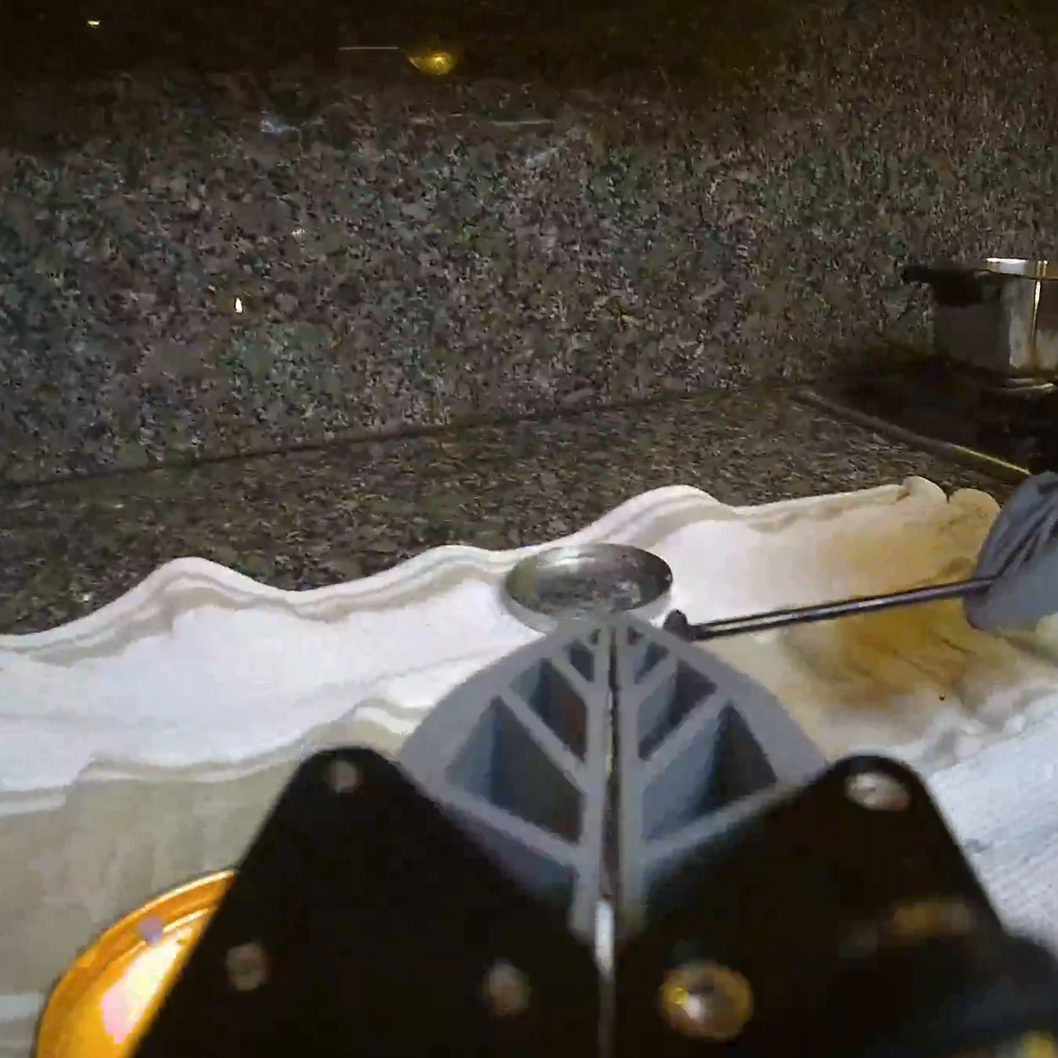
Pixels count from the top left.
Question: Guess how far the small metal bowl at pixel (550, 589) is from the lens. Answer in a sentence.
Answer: The picture puts the small metal bowl at pixel (550, 589) at a depth of 379 mm.

